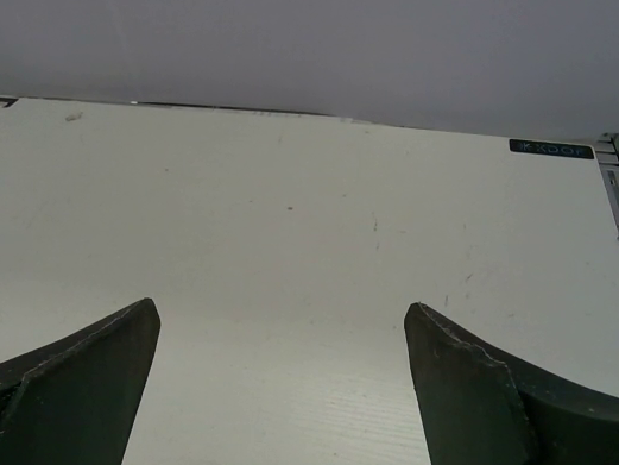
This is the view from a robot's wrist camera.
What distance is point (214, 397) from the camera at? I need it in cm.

About 41.6 centimeters.

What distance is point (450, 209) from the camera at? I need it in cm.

About 58.4 centimeters.

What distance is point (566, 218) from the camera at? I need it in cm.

About 56.4 centimeters.

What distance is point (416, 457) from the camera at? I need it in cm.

About 36.9 centimeters.

